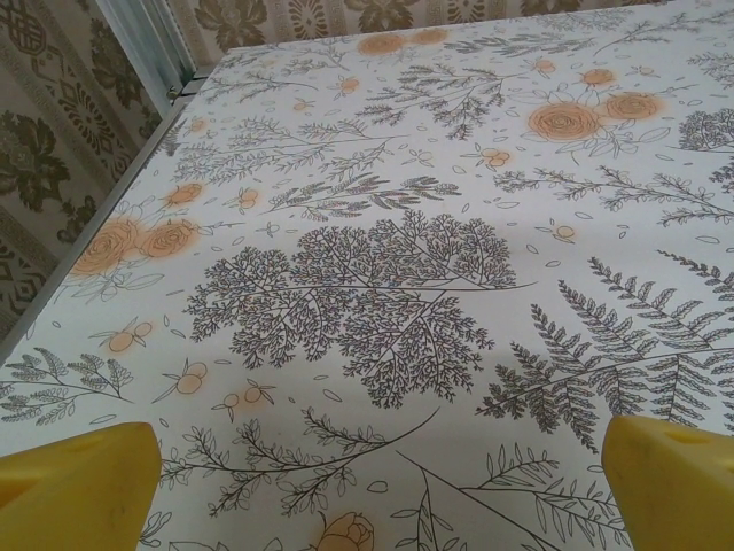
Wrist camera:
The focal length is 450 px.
point <506, 369> vs point <427, 204>, which is further away
Point <427, 204> is more distant.
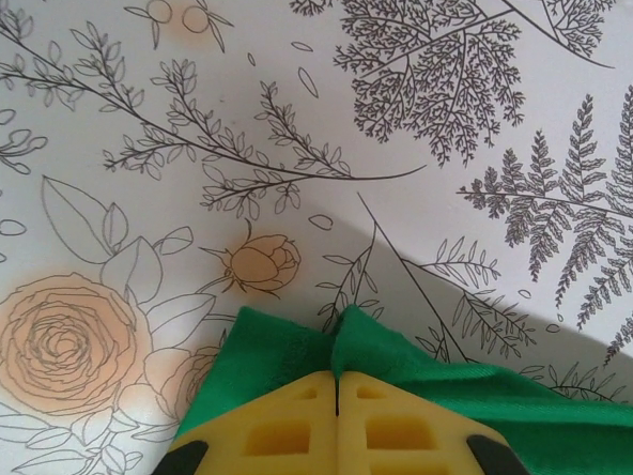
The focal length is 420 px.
point <565, 372> vs point <209, 119>, which is further away
Point <565, 372> is more distant.
